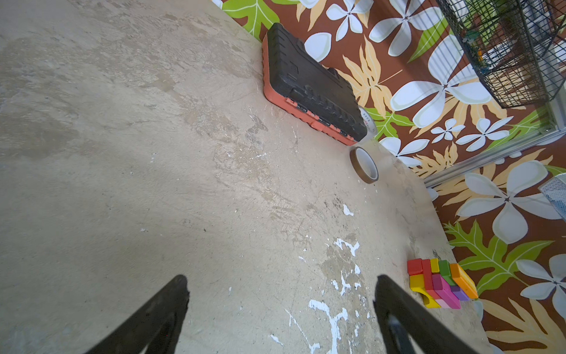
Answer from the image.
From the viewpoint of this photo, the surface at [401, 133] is 691mm away.
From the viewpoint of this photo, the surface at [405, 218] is 537mm away.
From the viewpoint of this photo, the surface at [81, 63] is 201mm away.
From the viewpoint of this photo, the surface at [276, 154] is 327mm away.
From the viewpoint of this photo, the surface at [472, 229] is 706mm away.
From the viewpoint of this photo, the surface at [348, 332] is 265mm away.
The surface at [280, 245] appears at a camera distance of 258mm.
